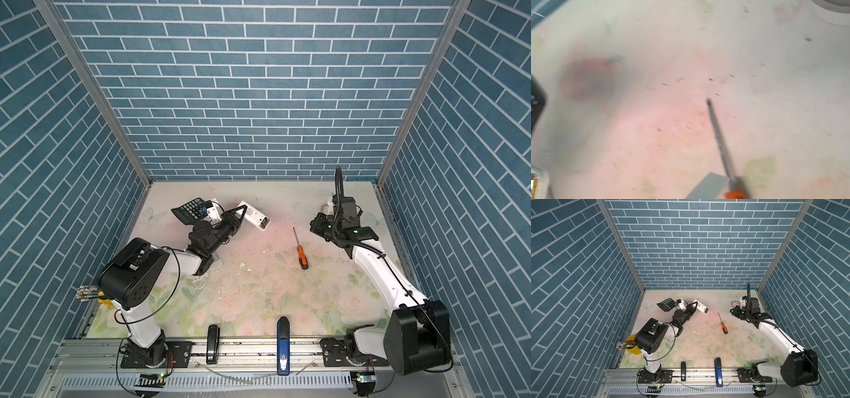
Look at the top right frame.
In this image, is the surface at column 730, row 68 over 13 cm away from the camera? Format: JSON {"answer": true}
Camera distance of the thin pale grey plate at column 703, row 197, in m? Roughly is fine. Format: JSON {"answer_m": 0.09}
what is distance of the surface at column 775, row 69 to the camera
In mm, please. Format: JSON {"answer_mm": 265}
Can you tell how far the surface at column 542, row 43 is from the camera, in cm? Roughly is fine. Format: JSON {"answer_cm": 53}
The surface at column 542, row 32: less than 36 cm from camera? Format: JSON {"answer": false}
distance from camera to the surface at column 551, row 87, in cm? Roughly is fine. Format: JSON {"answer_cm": 48}
